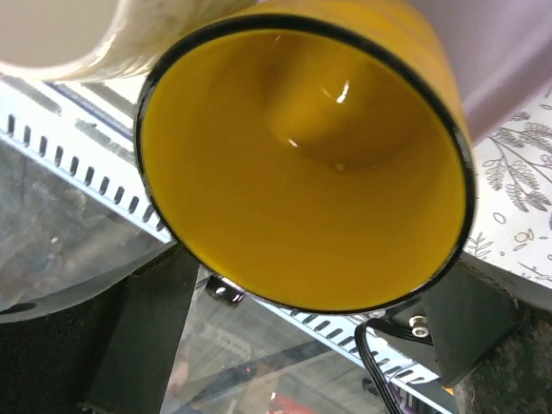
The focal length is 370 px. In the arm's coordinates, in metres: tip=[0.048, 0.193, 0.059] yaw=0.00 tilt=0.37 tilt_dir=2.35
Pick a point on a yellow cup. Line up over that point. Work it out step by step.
Yellow cup: pixel (303, 146)
Going straight down, the gripper lands at: (334, 172)
Offset right in the picture ≈ -0.012 m
Offset up in the picture ≈ 0.022 m
Picture right, in the arm's axes = (cos(yaw), sin(yaw)) = (cos(0.00), sin(0.00)) = (1.000, 0.000)
Picture up, in the arm's axes = (-sin(yaw), cos(yaw)) = (0.000, 1.000)
Move = offset right × picture right + offset up × picture up = -0.012 × (1.000, 0.000) + 0.022 × (0.000, 1.000) = (-0.012, 0.022) m
Goal = tip + move = (0.048, 0.193) + (-0.012, 0.022) = (0.036, 0.215) m
Length of the move = √((-0.012)² + 0.022²) = 0.025 m
Lined up before the move (within 0.02 m)? 0.025 ≥ 0.02, so no
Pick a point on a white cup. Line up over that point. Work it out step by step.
White cup: pixel (81, 20)
Going straight down, the gripper lands at: (334, 172)
Offset right in the picture ≈ -0.053 m
Offset up in the picture ≈ 0.083 m
Picture right, in the arm's axes = (cos(yaw), sin(yaw)) = (cos(0.00), sin(0.00)) = (1.000, 0.000)
Picture up, in the arm's axes = (-sin(yaw), cos(yaw)) = (0.000, 1.000)
Move = offset right × picture right + offset up × picture up = -0.053 × (1.000, 0.000) + 0.083 × (0.000, 1.000) = (-0.053, 0.083) m
Goal = tip + move = (0.048, 0.193) + (-0.053, 0.083) = (-0.005, 0.276) m
Length of the move = √((-0.053)² + 0.083²) = 0.098 m
Lined up before the move (within 0.02 m)? 0.098 ≥ 0.02, so no
